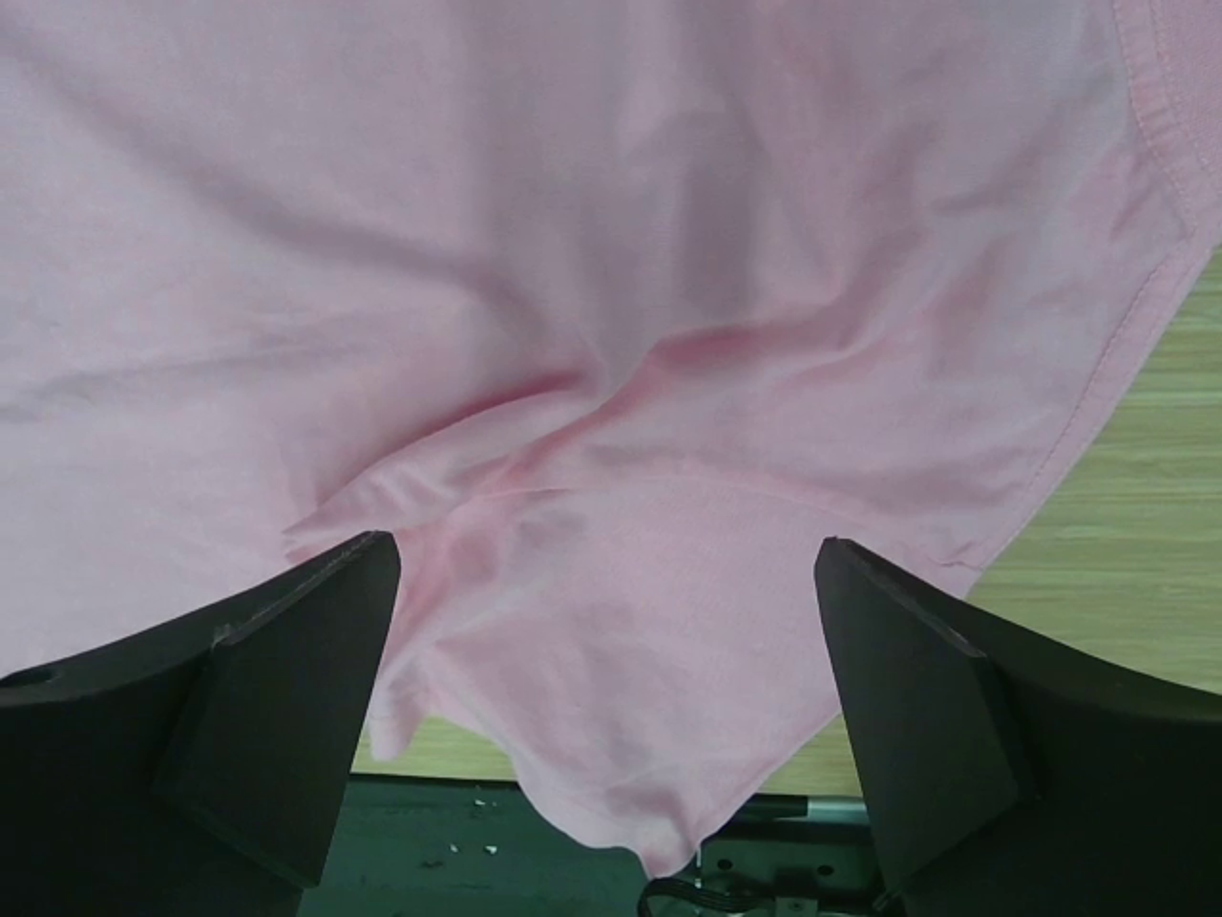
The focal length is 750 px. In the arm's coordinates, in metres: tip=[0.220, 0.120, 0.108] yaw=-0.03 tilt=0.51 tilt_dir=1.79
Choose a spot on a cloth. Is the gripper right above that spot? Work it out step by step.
Cloth: at (575, 287)
Spot straight below the gripper: (646, 402)
Error right in the image ≈ -0.022 m
Error up in the image ≈ 0.035 m
Image right, in the arm's axes = (cos(yaw), sin(yaw)) = (cos(-0.03), sin(-0.03)) = (1.000, -0.030)
Image up, in the arm's axes = (-sin(yaw), cos(yaw)) = (0.030, 1.000)
Move = error right · image right + error up · image up = -0.022 · (1.000, -0.030) + 0.035 · (0.030, 1.000) = (-0.021, 0.036) m
New position = tip + move = (0.220, 0.120) + (-0.021, 0.036) = (0.199, 0.156) m
Distance to move = √((-0.021)² + 0.036²) = 0.042 m
Lined up (within 0.02 m)? 0.042 ≥ 0.02, so no
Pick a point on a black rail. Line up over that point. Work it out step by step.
Black rail: at (478, 839)
Spot straight below the gripper: (646, 402)
Error right in the image ≈ -0.069 m
Error up in the image ≈ -0.204 m
Image right, in the arm's axes = (cos(yaw), sin(yaw)) = (cos(-0.03), sin(-0.03)) = (1.000, -0.030)
Image up, in the arm's axes = (-sin(yaw), cos(yaw)) = (0.030, 1.000)
Move = error right · image right + error up · image up = -0.069 · (1.000, -0.030) + (-0.204) · (0.030, 1.000) = (-0.075, -0.202) m
New position = tip + move = (0.220, 0.120) + (-0.075, -0.202) = (0.145, -0.082) m
Distance to move = √((-0.075)² + (-0.202)²) = 0.215 m
Already lined up (within 0.02 m)? 0.215 ≥ 0.02, so no
